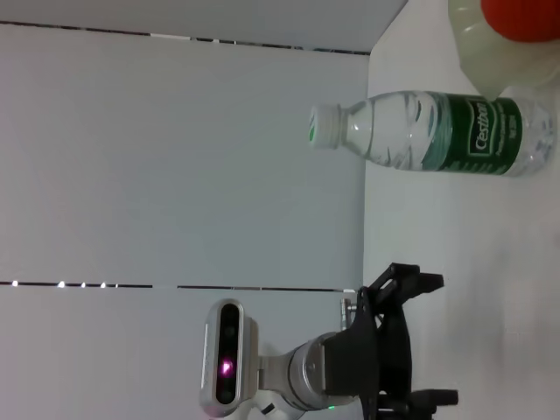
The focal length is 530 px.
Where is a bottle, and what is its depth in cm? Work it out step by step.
Location: (411, 130)
Edge pixels: (430, 170), (434, 93)
Size in the image = √((434 - 430)² + (170 - 93)²) = 77 px
Actual size ≈ 5.6 cm
Depth = focal length · actual size / size in the image = 530 · 5.6 / 77 = 38.5 cm
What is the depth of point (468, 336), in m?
0.511
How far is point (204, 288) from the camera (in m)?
0.867
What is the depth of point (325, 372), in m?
0.411
